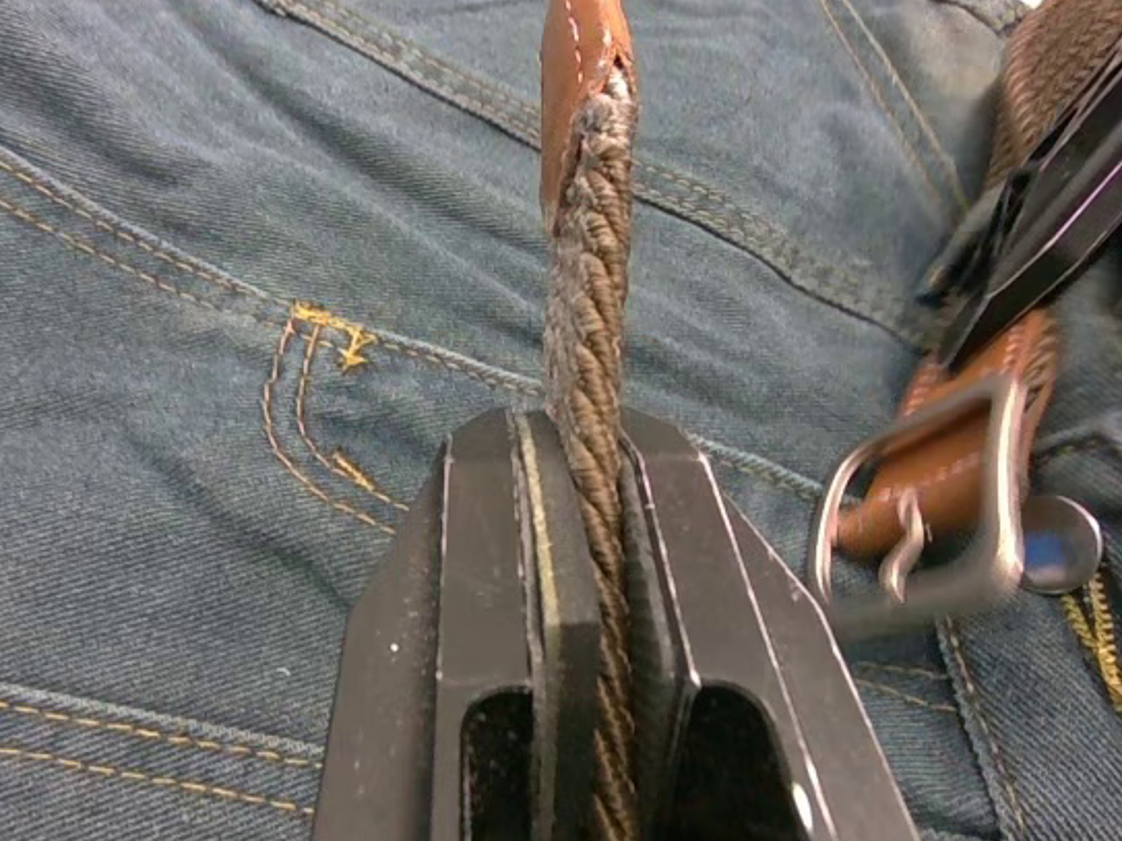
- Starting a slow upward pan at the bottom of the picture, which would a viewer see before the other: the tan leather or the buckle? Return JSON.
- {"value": "the buckle"}
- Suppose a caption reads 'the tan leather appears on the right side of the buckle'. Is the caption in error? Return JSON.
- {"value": "yes"}
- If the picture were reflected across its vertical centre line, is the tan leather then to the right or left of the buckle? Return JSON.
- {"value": "right"}
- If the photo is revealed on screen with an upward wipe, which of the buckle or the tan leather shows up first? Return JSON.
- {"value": "the buckle"}
